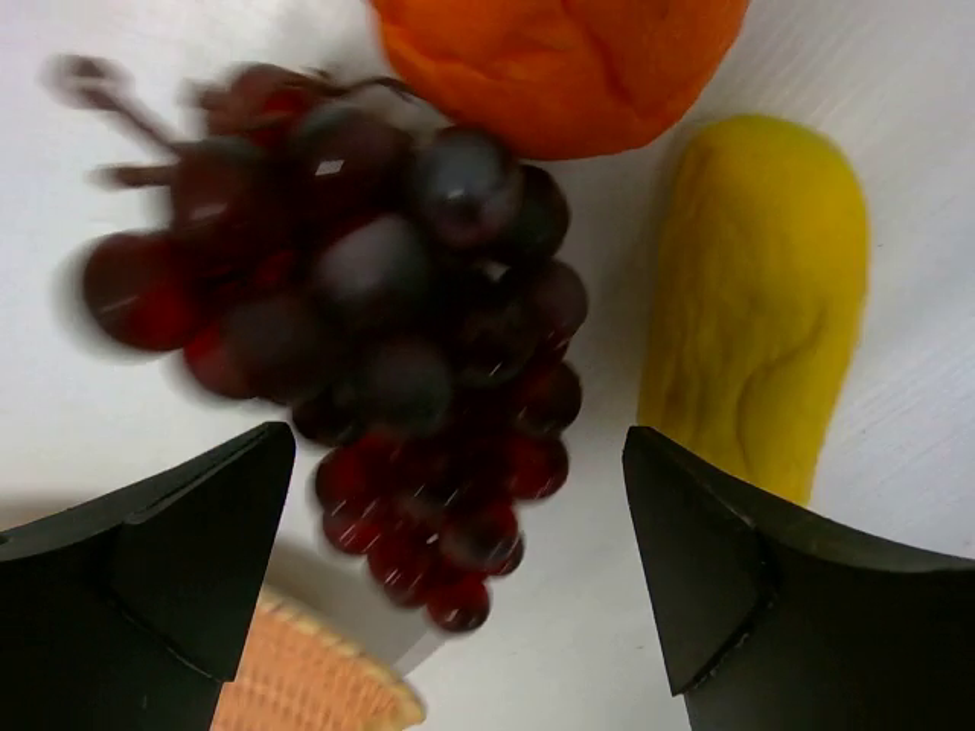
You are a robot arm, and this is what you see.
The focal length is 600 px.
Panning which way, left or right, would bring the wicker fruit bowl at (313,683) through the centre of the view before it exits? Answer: left
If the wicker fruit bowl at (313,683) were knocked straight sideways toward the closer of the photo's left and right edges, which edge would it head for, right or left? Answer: left
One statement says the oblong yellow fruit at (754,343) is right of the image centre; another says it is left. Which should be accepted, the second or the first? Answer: the first
